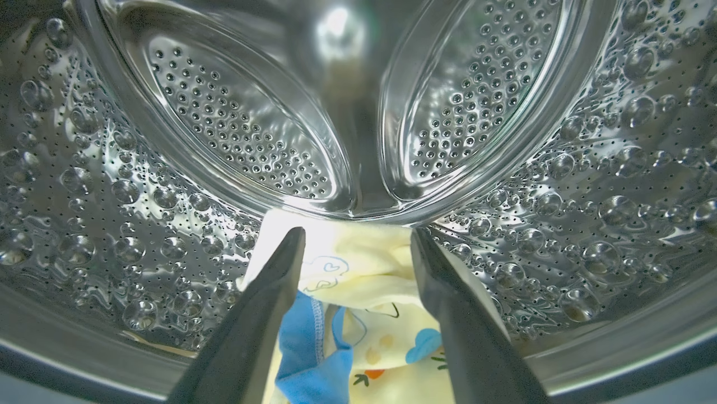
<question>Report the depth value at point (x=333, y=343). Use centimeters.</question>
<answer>approx. 14.6 centimeters</answer>
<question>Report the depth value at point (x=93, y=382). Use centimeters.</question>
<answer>approx. 13.0 centimeters</answer>
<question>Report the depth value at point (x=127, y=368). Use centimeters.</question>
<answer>approx. 14.2 centimeters</answer>
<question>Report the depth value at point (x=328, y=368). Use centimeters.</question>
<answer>approx. 12.9 centimeters</answer>
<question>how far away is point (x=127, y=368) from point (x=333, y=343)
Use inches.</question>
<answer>approx. 4.5 inches</answer>
